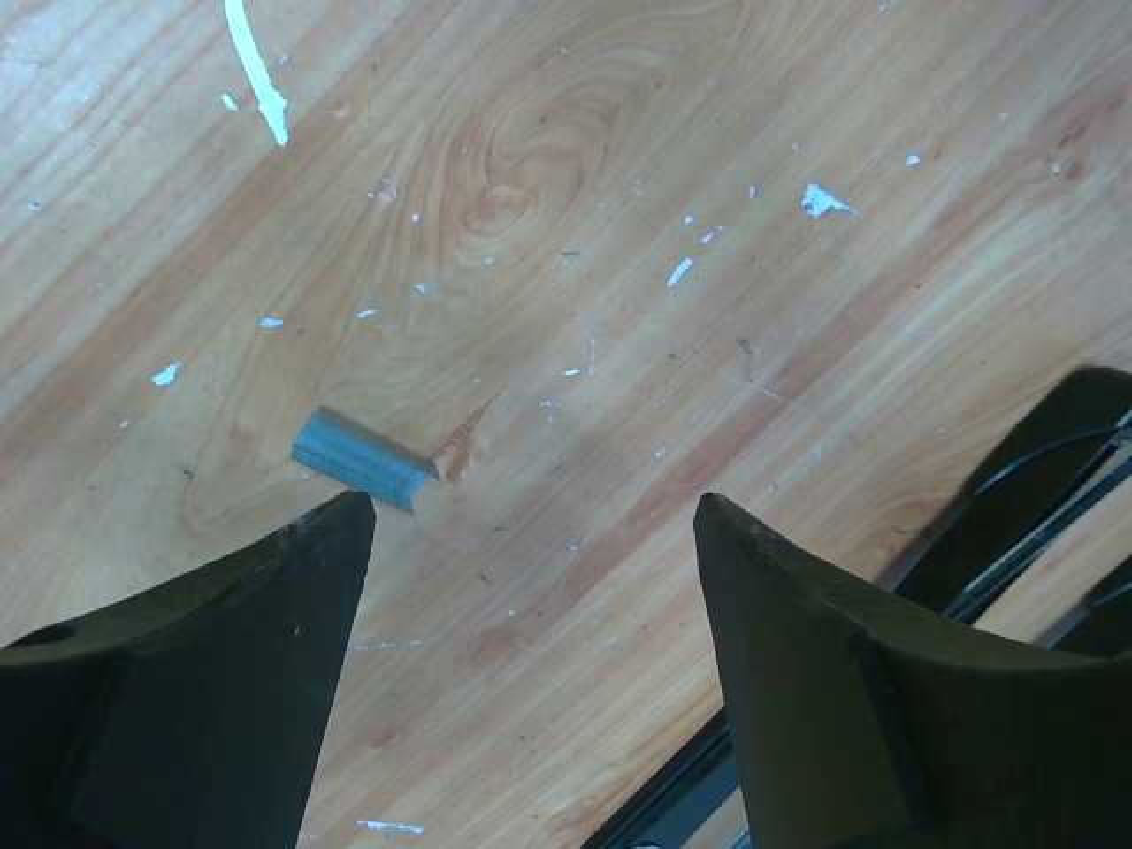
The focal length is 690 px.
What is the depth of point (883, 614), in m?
0.08
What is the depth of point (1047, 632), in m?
0.32
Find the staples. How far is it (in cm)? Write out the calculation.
Location: (363, 460)
Endpoints: (302, 430), (420, 489)
Apparent size = sqrt((420 - 302)^2 + (489 - 430)^2) = 132 px
True size: about 3.4 cm
Depth = focal length * true size / apparent size = 690 * 3.4 / 132 = 17.8 cm
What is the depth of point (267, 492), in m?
0.17
